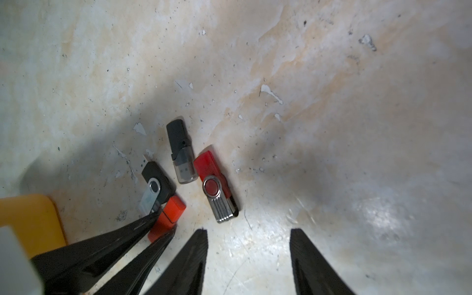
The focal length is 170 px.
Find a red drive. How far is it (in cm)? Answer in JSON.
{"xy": [217, 191], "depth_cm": 13.2}
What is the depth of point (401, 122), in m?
0.096
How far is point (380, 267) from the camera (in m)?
0.102
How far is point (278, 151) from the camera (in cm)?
12.3
